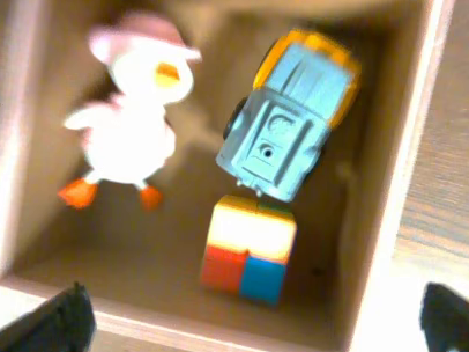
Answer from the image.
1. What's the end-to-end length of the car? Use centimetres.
10.0 centimetres
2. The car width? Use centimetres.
4.8 centimetres
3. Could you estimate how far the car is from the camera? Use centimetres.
19.8 centimetres
